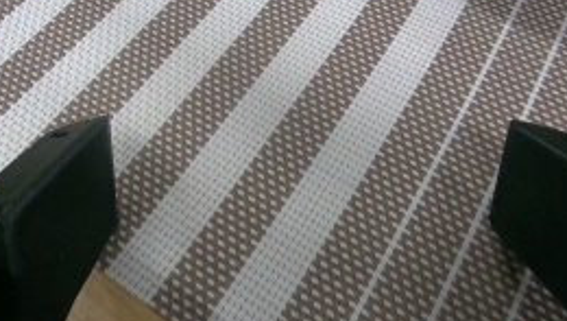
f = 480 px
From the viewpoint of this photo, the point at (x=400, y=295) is 0.10 m away.
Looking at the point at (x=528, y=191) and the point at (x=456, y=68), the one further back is the point at (x=456, y=68).
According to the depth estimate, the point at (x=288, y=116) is 0.11 m from the camera.
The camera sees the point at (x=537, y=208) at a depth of 0.08 m.
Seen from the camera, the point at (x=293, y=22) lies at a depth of 0.12 m.
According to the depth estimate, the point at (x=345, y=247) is 0.10 m from the camera.
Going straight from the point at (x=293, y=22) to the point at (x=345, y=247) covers 0.06 m.
